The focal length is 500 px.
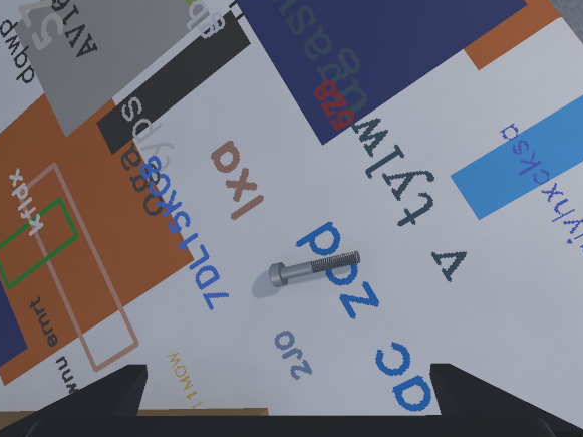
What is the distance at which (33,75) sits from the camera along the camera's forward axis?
0.30m

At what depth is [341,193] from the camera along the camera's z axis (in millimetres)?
236

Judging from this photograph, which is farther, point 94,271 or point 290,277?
point 94,271

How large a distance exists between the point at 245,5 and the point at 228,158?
79 mm

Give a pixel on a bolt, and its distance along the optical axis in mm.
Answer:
[310, 267], 231 mm

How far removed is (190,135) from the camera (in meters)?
0.27

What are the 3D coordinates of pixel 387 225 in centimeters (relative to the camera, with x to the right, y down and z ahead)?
(4.4, 0.3, 22.8)

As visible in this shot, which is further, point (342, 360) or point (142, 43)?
point (142, 43)

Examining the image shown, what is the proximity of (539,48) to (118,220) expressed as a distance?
224 millimetres

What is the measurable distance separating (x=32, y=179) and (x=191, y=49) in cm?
13.0

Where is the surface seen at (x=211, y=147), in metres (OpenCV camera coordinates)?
(-0.042, -0.037, 0.261)

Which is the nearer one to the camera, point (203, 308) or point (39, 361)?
point (203, 308)

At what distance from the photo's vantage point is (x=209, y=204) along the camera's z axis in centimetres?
26.0

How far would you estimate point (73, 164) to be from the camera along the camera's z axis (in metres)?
0.29

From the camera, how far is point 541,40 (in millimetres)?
208

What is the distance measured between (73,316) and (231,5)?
0.20 meters

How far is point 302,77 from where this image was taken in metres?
0.24

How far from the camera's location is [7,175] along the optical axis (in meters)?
0.31
